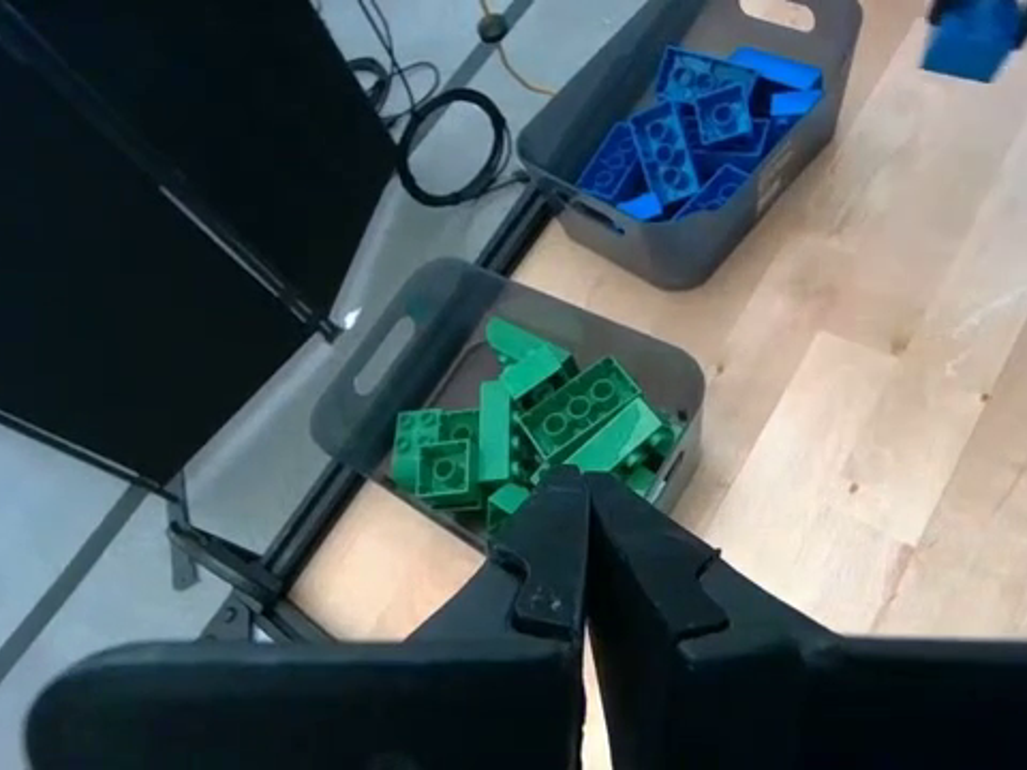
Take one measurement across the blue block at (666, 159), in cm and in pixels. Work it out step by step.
Physical span ≈ 6.6 cm
Endpoints: (650, 107), (678, 199)
Span in pixels = √((678 - 650)² + (199 - 107)²) = 96 px
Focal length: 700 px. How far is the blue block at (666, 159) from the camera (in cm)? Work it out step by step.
Depth = focal length · physical span / span in pixels = 700 · 6.6 / 96 = 48.1 cm
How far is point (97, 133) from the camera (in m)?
1.12
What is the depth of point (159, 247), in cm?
130.1
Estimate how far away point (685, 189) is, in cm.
45.3
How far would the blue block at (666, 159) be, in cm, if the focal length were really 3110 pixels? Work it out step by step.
Depth = focal length · physical span / span in pixels = 3110 · 6.6 / 96 = 213.8 cm
